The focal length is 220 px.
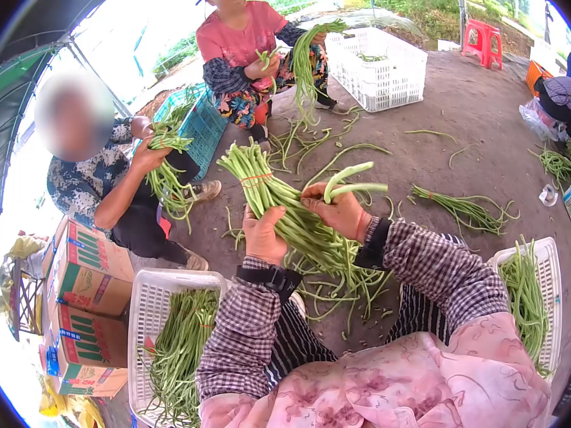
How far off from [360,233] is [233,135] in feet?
3.662

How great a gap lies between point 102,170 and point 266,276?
77.2 cm

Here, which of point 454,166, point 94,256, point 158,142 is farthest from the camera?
point 94,256

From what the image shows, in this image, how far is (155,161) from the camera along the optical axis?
51.7 centimetres

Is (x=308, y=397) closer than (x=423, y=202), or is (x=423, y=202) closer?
(x=308, y=397)

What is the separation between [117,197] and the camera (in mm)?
505

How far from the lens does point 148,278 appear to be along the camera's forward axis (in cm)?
65.4

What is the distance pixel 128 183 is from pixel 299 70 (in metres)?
0.693

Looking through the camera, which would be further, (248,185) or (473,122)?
(473,122)

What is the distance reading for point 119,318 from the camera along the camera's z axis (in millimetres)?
895

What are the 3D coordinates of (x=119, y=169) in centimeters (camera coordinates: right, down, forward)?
(-68.1, -18.1, 69.3)

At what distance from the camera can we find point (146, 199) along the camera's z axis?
2.833ft

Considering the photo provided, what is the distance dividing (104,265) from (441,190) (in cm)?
164.4

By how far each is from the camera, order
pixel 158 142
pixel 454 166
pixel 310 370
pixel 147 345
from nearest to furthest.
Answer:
pixel 310 370, pixel 158 142, pixel 147 345, pixel 454 166

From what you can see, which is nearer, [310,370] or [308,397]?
[308,397]

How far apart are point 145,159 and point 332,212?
51.0 centimetres

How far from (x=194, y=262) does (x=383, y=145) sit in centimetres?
99.0

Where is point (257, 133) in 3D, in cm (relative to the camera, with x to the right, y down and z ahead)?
(-14.7, -42.2, 109.3)

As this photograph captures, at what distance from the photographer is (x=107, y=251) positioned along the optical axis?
3.122 ft

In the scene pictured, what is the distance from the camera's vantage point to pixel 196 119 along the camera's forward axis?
3.461 feet

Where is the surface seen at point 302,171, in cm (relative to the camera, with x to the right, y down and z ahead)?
(7.5, -19.1, 97.8)

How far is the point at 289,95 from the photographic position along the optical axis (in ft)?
4.275

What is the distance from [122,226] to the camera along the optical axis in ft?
1.819
